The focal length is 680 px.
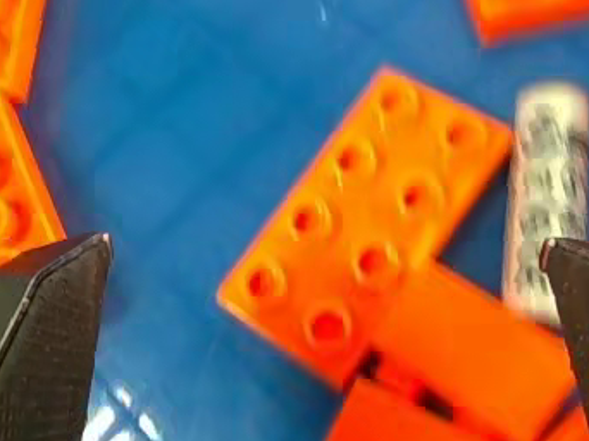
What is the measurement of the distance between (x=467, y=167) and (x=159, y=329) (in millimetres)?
71

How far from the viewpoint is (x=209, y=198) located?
15.3 cm

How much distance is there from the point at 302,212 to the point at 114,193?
0.05 metres

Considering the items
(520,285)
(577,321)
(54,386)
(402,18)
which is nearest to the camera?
(54,386)

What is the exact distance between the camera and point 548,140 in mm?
138

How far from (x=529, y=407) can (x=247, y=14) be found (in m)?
0.11

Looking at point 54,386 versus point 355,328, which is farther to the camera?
point 355,328

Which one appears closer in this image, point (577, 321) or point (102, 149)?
point (577, 321)

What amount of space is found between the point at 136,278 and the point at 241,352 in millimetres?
29

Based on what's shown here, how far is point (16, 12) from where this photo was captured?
17.4cm

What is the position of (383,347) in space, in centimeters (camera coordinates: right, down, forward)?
(1.6, 2.2, 12.3)

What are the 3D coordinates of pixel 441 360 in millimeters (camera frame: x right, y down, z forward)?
(25, 24, 121)

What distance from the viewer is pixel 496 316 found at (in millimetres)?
123

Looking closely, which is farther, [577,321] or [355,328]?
[355,328]

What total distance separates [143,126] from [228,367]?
62 millimetres

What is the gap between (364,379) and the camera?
123 millimetres

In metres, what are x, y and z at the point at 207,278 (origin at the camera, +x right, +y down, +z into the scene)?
(-0.019, 0.012, 0.145)

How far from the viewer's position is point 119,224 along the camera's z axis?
0.497 feet

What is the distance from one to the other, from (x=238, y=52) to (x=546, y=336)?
0.10 metres

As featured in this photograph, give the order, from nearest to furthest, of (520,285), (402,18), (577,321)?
(577,321) → (520,285) → (402,18)

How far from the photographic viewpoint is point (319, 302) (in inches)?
5.21

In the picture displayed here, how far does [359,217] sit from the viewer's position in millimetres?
138

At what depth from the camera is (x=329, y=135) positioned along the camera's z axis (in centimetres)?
15.7
